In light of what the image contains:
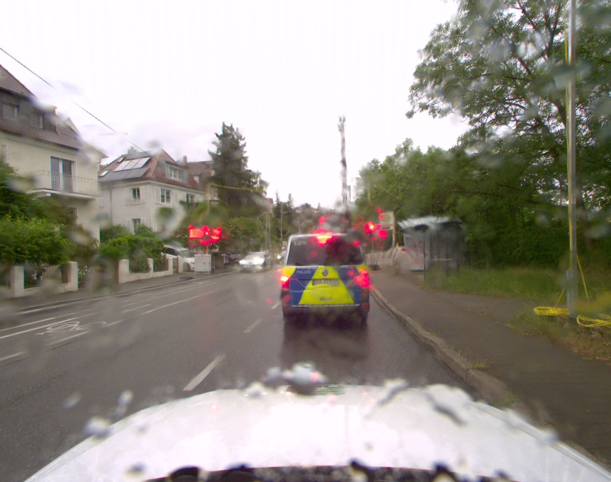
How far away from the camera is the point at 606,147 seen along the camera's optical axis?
32.0 feet

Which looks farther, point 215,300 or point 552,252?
point 552,252

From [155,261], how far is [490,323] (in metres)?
19.2

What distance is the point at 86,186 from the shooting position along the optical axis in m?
24.0

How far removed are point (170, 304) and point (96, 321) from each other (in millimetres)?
2663

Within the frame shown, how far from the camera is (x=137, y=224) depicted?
35403mm

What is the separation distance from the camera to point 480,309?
27.0 ft

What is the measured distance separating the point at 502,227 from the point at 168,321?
1908cm

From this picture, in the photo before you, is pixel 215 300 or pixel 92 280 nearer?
pixel 215 300

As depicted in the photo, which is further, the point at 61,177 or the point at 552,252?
the point at 61,177

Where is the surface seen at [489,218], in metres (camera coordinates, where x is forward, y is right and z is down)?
(19.14, 9.99, -1.18)

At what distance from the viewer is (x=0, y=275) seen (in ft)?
38.8

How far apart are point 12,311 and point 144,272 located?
408 inches

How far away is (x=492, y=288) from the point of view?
35.2 ft

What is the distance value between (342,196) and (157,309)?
50.0 metres

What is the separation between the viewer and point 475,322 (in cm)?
649

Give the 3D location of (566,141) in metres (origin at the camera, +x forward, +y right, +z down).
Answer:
(5.33, 3.93, -1.48)

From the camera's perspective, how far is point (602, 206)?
1656 centimetres

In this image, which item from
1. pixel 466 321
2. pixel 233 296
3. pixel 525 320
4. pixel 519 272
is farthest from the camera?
pixel 519 272

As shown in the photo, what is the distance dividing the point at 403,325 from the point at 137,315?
6287 mm

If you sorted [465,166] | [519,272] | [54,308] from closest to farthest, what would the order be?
[54,308], [519,272], [465,166]

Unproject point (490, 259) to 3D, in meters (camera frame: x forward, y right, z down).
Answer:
(19.23, 10.12, 1.01)

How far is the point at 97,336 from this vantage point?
6537mm
